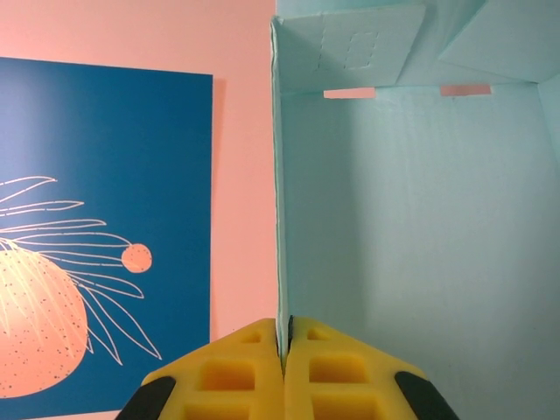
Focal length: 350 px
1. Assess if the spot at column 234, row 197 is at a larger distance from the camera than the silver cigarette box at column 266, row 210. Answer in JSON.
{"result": null}
